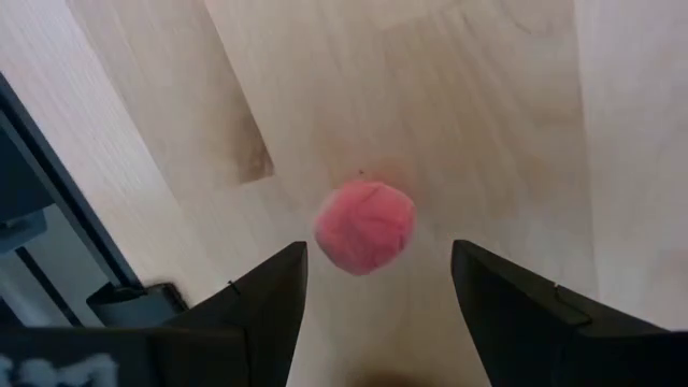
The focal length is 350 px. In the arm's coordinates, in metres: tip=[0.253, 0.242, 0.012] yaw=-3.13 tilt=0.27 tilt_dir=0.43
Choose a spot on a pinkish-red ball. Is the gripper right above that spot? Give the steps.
Pinkish-red ball: at (367, 218)
Going straight down, the gripper lands at: (379, 254)
Gap right in the image: about -0.004 m
Gap up in the image: about 0.013 m
Image right, in the arm's axes = (cos(yaw), sin(yaw)) = (cos(-3.13), sin(-3.13)) = (-1.000, -0.012)
Image up, in the arm's axes = (-sin(yaw), cos(yaw)) = (0.012, -1.000)
Move = gap right * image right + gap up * image up = -0.004 * (-1.000, -0.012) + 0.013 * (0.012, -1.000) = (0.004, -0.013) m
New position = tip + move = (0.253, 0.242) + (0.004, -0.013) = (0.257, 0.229) m
Distance to move = sqrt(0.004^2 + (-0.013)^2) = 0.014 m
Lined up (within 0.02 m)? 0.014 < 0.02, so yes
